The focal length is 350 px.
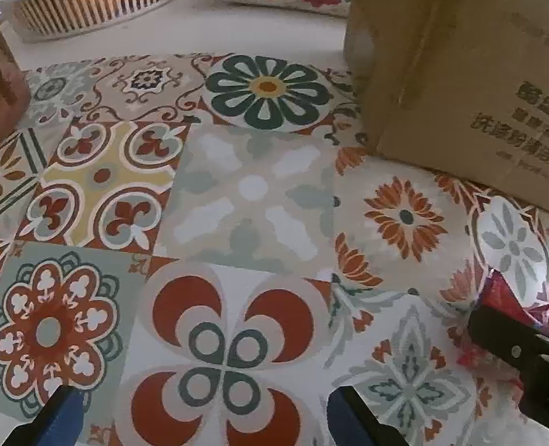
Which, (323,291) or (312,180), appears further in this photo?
(312,180)

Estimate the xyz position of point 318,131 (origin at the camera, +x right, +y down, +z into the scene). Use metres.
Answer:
(0.031, -0.062, 0.230)

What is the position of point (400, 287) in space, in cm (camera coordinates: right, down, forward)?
(6.9, 3.1, 17.7)

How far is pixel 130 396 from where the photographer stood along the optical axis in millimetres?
133

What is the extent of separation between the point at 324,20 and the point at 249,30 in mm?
91

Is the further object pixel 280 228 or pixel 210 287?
pixel 280 228

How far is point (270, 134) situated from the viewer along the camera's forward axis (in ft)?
0.73

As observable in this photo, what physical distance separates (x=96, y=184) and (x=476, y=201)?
25.3 centimetres

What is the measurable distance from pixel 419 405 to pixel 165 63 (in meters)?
0.30

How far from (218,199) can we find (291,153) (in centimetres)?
5.7

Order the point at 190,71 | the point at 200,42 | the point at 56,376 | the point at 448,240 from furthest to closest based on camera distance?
the point at 200,42, the point at 190,71, the point at 448,240, the point at 56,376

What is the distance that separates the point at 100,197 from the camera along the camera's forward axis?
0.19 m

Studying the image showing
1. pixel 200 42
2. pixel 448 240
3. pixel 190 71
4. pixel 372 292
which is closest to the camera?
pixel 372 292

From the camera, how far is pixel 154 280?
0.16 m

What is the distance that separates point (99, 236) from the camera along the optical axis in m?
0.17

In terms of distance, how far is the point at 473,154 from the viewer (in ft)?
0.66

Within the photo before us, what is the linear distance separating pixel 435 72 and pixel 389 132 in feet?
0.17

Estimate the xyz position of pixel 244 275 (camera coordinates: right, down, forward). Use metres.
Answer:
(-0.015, 0.026, 0.171)

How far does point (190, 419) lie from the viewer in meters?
0.13

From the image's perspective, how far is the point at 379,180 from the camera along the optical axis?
0.702ft

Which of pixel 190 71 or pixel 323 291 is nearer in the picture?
pixel 323 291

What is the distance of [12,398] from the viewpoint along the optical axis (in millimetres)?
121
